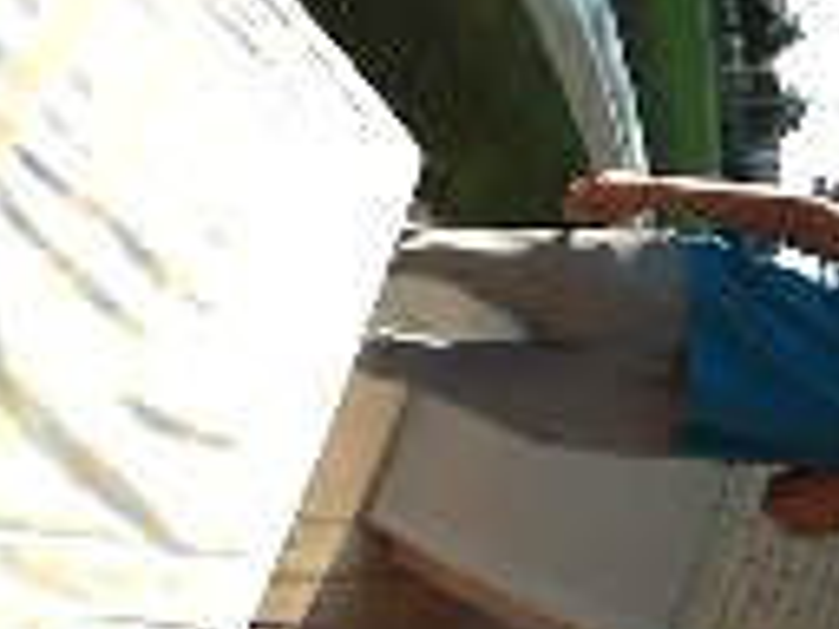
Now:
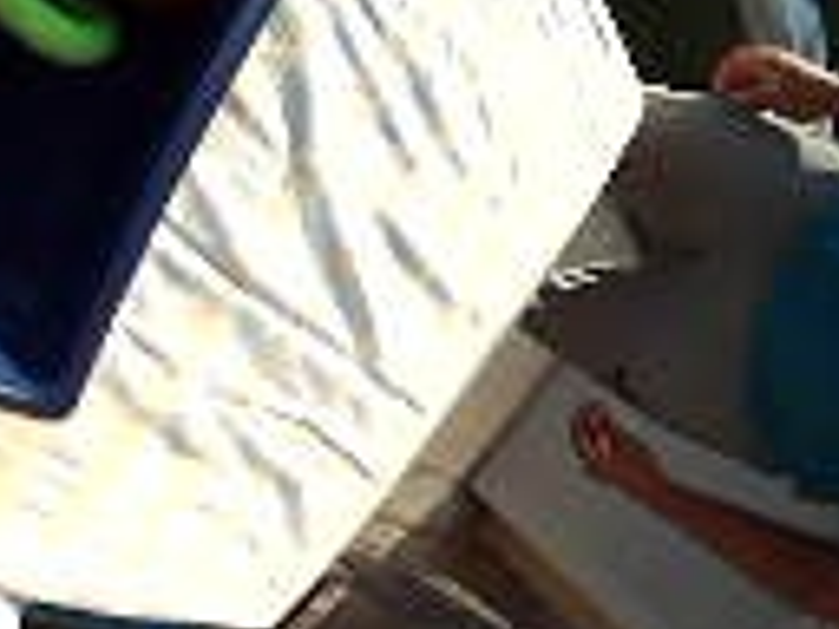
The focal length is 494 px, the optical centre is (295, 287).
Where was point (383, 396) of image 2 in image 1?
[192, 561]
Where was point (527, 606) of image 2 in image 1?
[459, 613]
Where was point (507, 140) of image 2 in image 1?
[258, 257]
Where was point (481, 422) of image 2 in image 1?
[356, 461]
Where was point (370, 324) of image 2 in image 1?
[149, 507]
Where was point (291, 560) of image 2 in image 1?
out of view
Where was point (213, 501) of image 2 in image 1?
out of view
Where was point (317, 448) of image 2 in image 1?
out of view
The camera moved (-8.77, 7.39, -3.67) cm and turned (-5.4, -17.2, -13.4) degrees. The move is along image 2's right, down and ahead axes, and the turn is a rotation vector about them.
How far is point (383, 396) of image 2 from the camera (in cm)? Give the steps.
Same point in image 1: (192, 561)
Lens distortion: too large to triangulate
Depth by eye ≈ 41.7 cm
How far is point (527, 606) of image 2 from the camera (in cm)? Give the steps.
Same point in image 1: (459, 613)
Lens distortion: too large to triangulate
Depth by eye ≈ 260.1 cm
